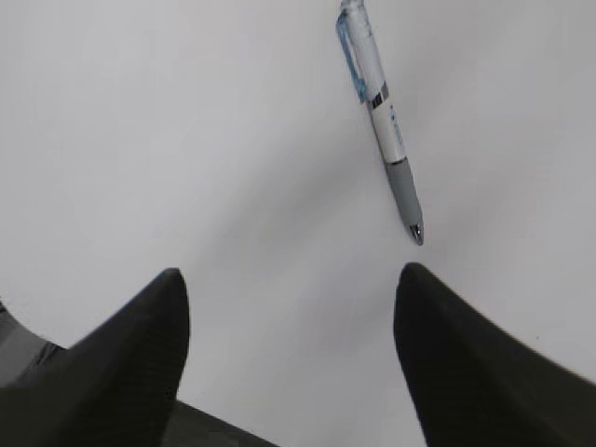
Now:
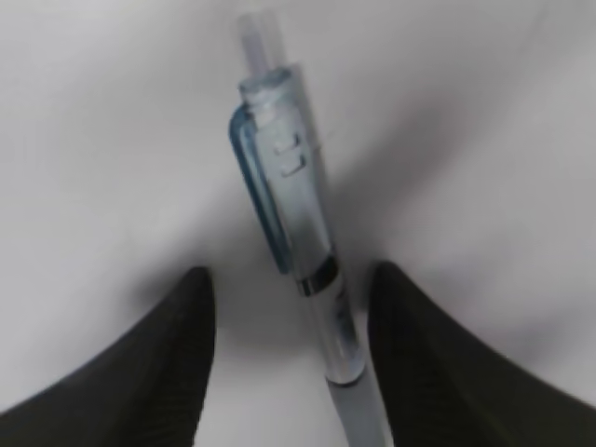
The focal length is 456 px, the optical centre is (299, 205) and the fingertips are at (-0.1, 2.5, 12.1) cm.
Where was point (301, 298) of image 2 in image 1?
[370, 113]
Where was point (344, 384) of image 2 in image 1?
[395, 162]
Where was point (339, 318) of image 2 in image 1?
[392, 119]
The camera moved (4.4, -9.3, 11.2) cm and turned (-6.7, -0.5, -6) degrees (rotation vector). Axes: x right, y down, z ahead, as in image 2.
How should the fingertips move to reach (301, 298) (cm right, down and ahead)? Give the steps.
Match in image 1: (370, 113)
Lens distortion: small
Without the rotation = (370, 113) rotated by (6.7, 0.5, 6) degrees = (389, 64)
Disparity in y = 64 - 298 = -234 px
Pixels from centre = 64 - 205 = -141 px
Depth = (focal length * move down - pixels from centre * move ahead) / disparity = (456 * (-9.3) - (-141) * 11.2) / (-234) = (-4240.8 - (-1579.2)) / (-234) = -2661.6 / (-234) = 11.4 cm
Right of the camera = (x - centre x) * depth / focal length = (301 - 299) * 11.4 / 456 = 0.1 cm
Down from the camera = (y - centre y) * depth / focal length = (298 - 205) * 11.4 / 456 = 2.3 cm
From the fingertips = (right, down, depth) - fingertips = (0.1, 2.3, 11.4) - (-0.1, 2.5, 12.1) = (0.2, -0.2, -0.7) cm
If I closed now, would that point be between the fingertips? yes
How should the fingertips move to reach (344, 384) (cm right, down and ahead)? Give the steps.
Match in image 1: (395, 162)
Lens distortion: small
Without the rotation = (395, 162) rotated by (6.7, 0.5, 6) degrees = (408, 118)
Disparity in y = 118 - 384 = -266 px
Pixels from centre = 118 - 205 = -87 px
Depth = (focal length * move down - pixels from centre * move ahead) / disparity = (456 * (-9.3) - (-87) * 11.2) / (-266) = (-4240.8 - (-974.4)) / (-266) = -3266.4 / (-266) = 12.3 cm
Right of the camera = (x - centre x) * depth / focal length = (344 - 299) * 12.3 / 456 = 1.2 cm
Down from the camera = (y - centre y) * depth / focal length = (384 - 205) * 12.3 / 456 = 4.8 cm
From the fingertips = (right, down, depth) - fingertips = (1.2, 4.8, 12.3) - (-0.1, 2.5, 12.1) = (1.3, 2.3, 0.2) cm
If I closed now, would that point be between the fingertips? no
